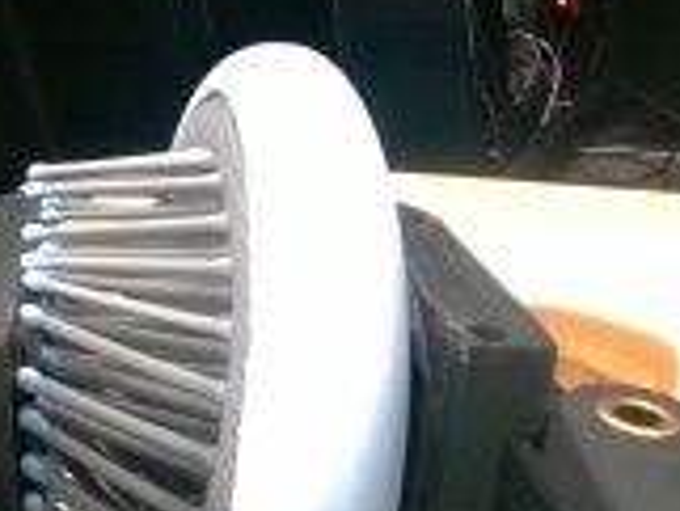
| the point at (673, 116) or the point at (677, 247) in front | The point at (677, 247). |
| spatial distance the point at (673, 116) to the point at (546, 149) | 22.0 centimeters. |
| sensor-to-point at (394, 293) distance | 8.2 centimeters. |
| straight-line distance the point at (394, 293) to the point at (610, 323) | 22.1 centimeters. |
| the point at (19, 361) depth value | 8.2 centimeters. |
